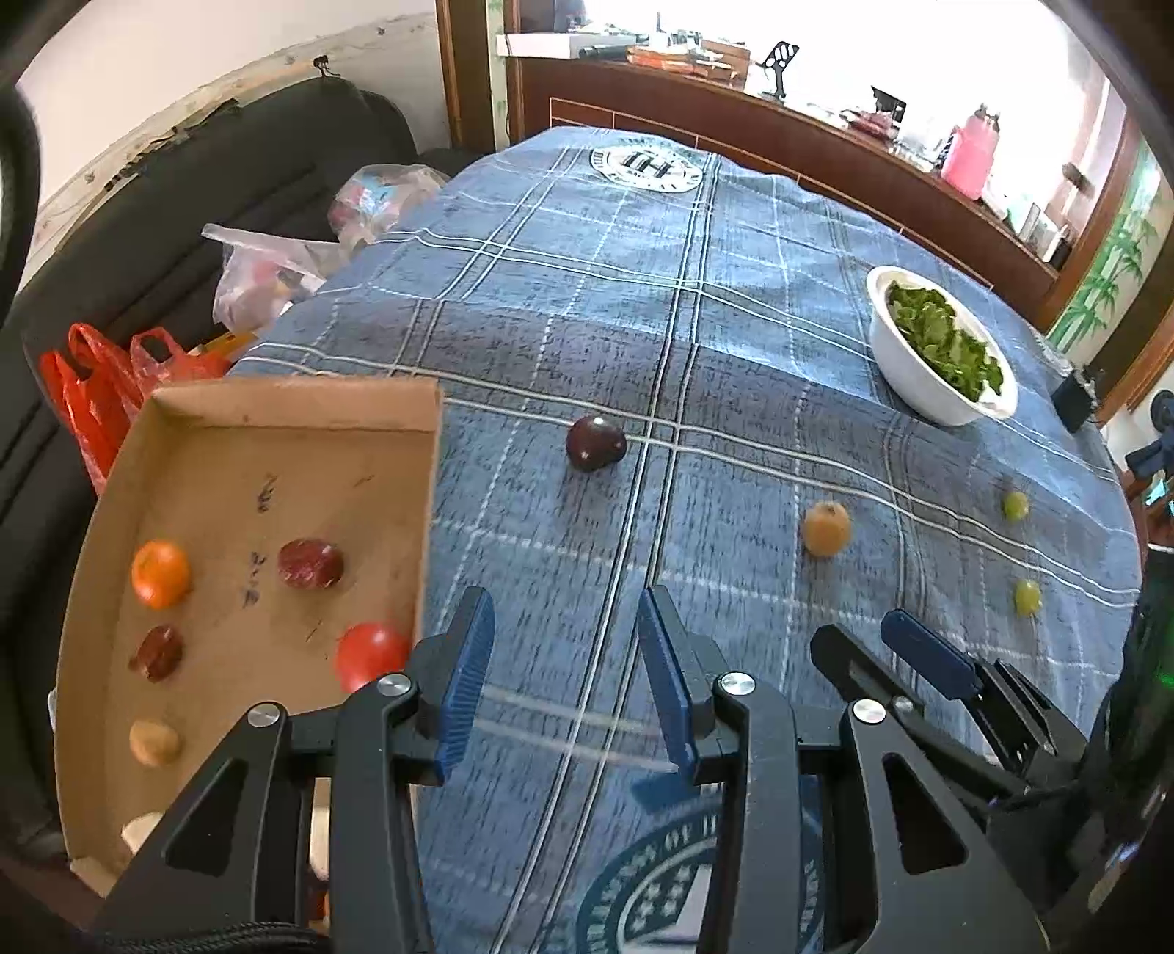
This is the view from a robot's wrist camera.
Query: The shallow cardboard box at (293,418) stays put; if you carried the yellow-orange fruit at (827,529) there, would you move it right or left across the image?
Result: Left
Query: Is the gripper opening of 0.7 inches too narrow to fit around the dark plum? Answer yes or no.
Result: Yes
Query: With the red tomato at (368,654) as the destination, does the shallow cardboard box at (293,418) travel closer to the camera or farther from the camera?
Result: Closer
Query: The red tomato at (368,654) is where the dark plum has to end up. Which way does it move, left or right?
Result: Left
